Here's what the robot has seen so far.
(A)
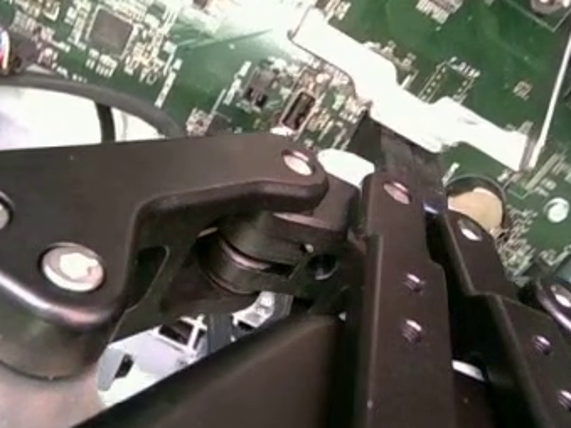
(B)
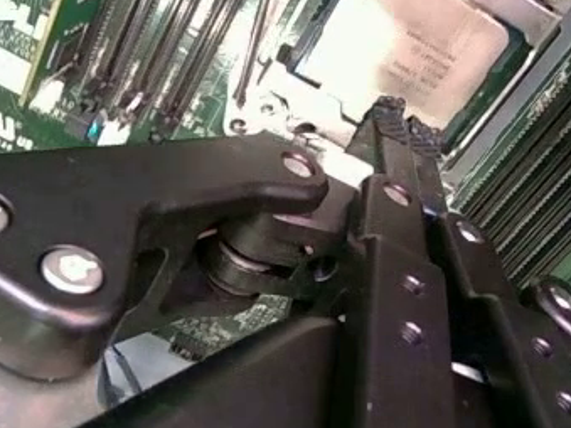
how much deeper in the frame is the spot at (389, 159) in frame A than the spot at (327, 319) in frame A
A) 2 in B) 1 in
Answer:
A
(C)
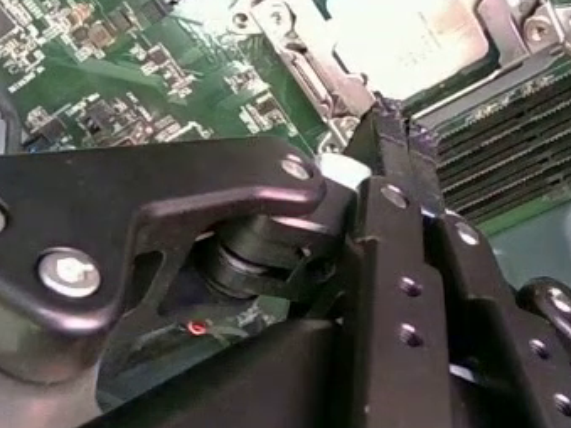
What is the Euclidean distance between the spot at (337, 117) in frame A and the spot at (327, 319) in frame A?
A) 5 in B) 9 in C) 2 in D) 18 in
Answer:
A
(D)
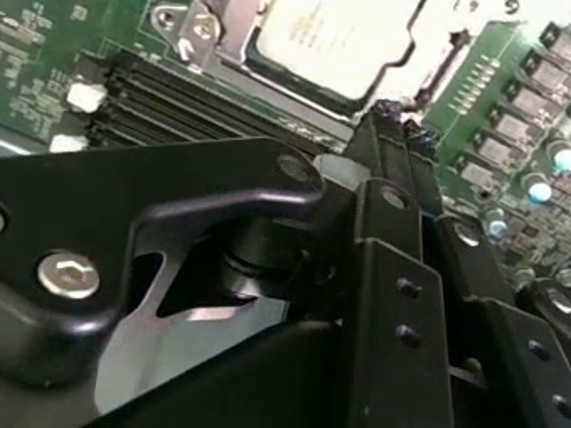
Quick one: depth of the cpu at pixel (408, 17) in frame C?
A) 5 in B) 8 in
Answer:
B
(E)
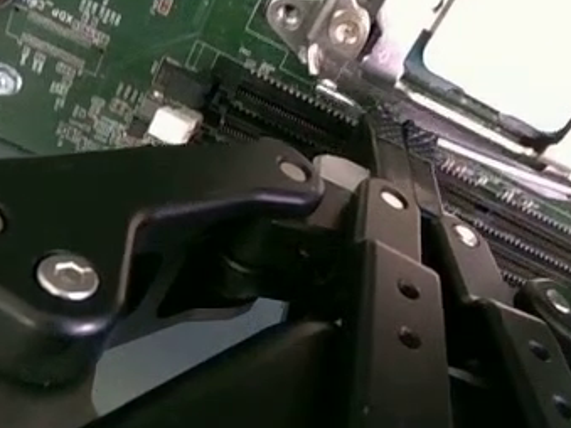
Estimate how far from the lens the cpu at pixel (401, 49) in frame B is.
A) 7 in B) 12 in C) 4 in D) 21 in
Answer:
A
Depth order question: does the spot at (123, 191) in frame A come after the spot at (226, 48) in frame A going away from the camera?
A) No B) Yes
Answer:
A
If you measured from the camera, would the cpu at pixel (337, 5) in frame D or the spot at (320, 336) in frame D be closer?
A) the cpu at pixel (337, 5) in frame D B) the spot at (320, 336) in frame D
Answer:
B
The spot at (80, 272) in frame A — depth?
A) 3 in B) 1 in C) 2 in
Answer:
A
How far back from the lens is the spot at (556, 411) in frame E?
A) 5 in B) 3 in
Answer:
B
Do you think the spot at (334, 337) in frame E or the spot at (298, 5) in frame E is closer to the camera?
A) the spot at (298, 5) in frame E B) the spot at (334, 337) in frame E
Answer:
B
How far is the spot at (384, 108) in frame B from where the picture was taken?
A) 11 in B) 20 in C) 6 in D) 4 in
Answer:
C
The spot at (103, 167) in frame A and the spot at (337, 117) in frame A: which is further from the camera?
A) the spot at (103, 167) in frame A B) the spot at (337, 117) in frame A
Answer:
B
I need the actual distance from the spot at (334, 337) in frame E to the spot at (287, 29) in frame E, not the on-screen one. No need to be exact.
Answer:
3 in
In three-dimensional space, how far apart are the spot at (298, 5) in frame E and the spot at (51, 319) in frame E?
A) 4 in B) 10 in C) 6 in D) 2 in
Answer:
A
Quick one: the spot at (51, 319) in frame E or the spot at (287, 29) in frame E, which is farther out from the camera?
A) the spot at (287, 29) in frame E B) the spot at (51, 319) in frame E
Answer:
A
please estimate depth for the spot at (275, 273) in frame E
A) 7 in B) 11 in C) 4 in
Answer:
C
